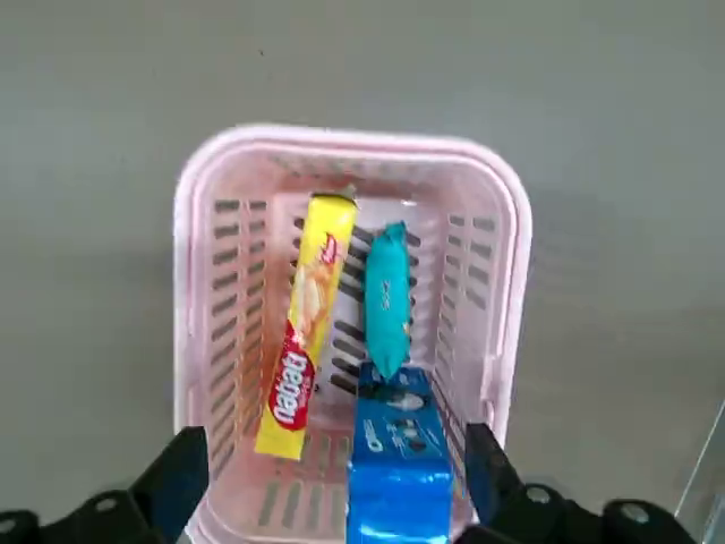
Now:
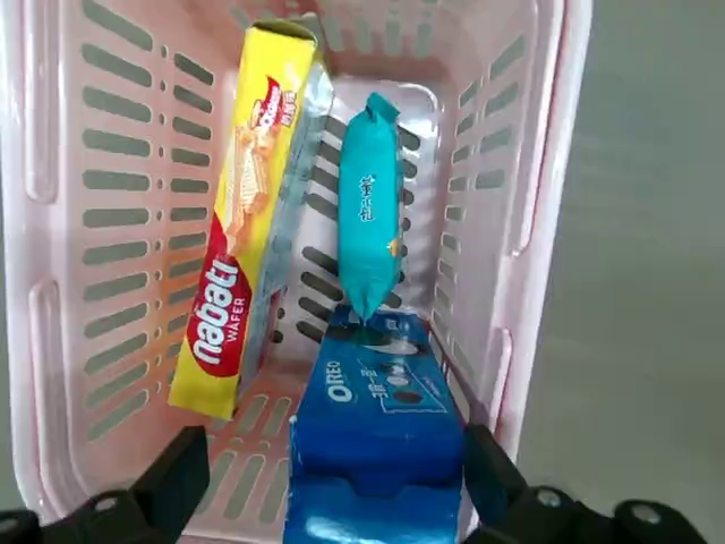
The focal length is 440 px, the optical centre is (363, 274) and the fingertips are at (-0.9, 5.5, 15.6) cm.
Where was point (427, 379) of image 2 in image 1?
[430, 430]
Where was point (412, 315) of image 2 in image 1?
[419, 369]
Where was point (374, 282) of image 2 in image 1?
[393, 352]
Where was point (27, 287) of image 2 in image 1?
[187, 390]
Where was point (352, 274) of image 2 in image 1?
[377, 346]
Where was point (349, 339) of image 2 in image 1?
[376, 397]
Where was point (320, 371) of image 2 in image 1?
[360, 428]
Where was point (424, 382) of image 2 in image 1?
[427, 433]
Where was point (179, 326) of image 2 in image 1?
[249, 391]
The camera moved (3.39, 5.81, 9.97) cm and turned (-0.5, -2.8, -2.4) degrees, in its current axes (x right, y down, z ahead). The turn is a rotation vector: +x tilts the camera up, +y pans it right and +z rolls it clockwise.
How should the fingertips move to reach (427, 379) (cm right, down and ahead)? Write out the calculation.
In image 1: (430, 430)
Lens distortion: small
Corrected for the turn = (430, 430) rotated by (0.5, 2.8, 2.4) degrees = (445, 430)
Disparity in y = 430 − 379 = 51 px
Pixels from centre = 430 − 274 = 156 px
Depth = (focal length × move down − pixels from centre × move ahead) ÷ disparity = (440 × 5.81 − 156 × 9.97) ÷ 51 = (2556.4 − 1555.32) ÷ 51 = 1001.08 ÷ 51 = 19.6 cm
Right of the camera = (x − centre x) × depth ÷ focal length = (427 − 363) × 19.6 ÷ 440 = 2.9 cm
Down from the camera = (y − centre y) × depth ÷ focal length = (379 − 274) × 19.6 ÷ 440 = 4.7 cm
From the fingertips = (right, down, depth) − fingertips = (2.9, 4.7, 19.6) − (-0.9, 5.5, 15.6) = (3.8, -0.8, 4.0) cm
Would closing now pinch that exact spot? no
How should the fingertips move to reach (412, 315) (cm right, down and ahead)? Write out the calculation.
In image 1: (419, 369)
Lens distortion: small
Corrected for the turn = (419, 369) rotated by (0.5, 2.8, 2.4) degrees = (437, 368)
Disparity in y = 368 − 315 = 53 px
Pixels from centre = 368 − 274 = 94 px
Depth = (focal length × move down − pixels from centre × move ahead) ÷ disparity = (440 × 5.81 − 94 × 9.97) ÷ 53 = (2556.4 − 937.18) ÷ 53 = 1619.22 ÷ 53 = 30.6 cm
Right of the camera = (x − centre x) × depth ÷ focal length = (412 − 363) × 30.6 ÷ 440 = 3.4 cm
Down from the camera = (y − centre y) × depth ÷ focal length = (315 − 274) × 30.6 ÷ 440 = 2.9 cm
From the fingertips = (right, down, depth) − fingertips = (3.4, 2.9, 30.6) − (-0.9, 5.5, 15.6) = (4.3, -2.6, 15.0) cm
Would closing now pinch that exact spot? no
